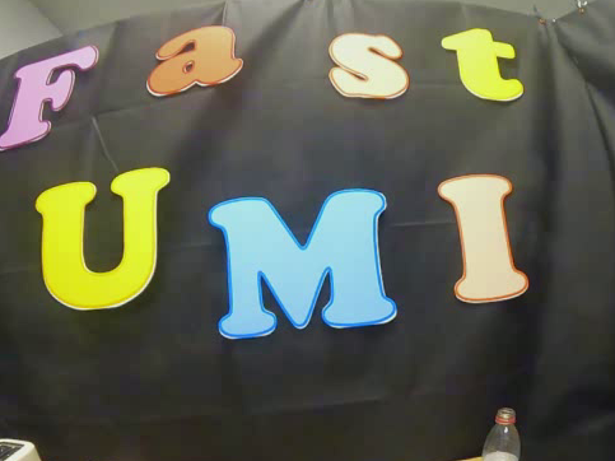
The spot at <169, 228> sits 81.4 centimeters from the camera.
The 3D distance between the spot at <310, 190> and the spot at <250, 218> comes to 13.6 centimeters.
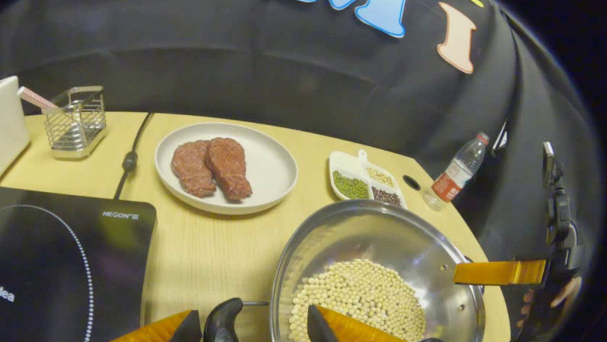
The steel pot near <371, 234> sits 28.0 centimeters from the camera.
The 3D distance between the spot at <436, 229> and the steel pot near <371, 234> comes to 9.9 centimeters.
